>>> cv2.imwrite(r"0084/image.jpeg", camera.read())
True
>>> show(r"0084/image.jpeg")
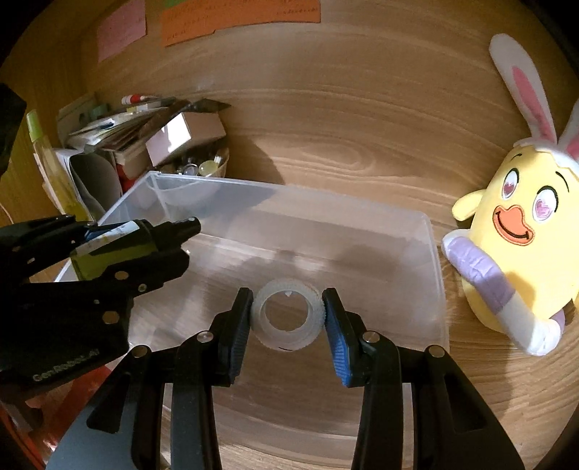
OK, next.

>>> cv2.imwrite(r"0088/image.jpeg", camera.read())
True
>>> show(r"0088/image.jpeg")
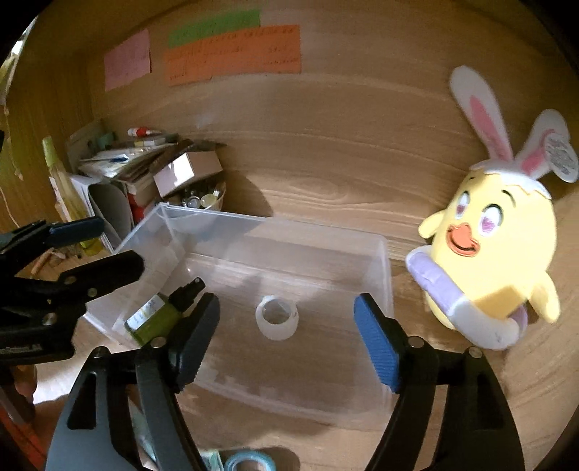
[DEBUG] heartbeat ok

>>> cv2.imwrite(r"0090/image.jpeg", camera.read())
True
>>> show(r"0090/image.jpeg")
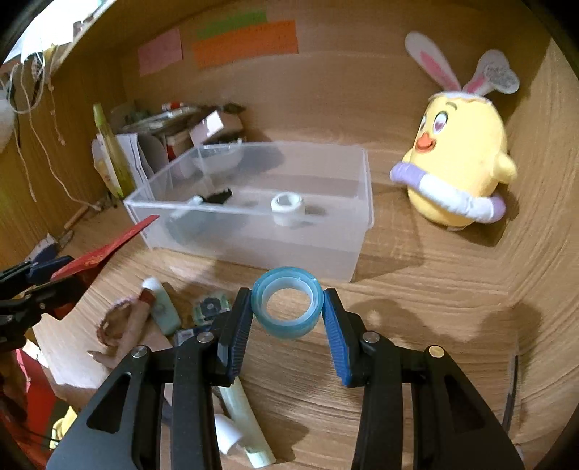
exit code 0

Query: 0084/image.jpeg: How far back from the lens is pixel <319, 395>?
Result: 129 mm
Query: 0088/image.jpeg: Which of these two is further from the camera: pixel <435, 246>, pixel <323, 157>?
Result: pixel <323, 157>
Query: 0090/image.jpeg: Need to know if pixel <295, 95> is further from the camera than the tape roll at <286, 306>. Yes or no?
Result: yes
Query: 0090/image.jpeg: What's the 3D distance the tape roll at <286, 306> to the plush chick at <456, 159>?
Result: 224 mm
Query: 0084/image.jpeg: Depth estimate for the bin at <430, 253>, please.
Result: 123 mm
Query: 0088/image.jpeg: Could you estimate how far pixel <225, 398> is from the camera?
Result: 156 mm
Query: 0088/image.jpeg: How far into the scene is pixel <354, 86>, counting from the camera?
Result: 194 mm
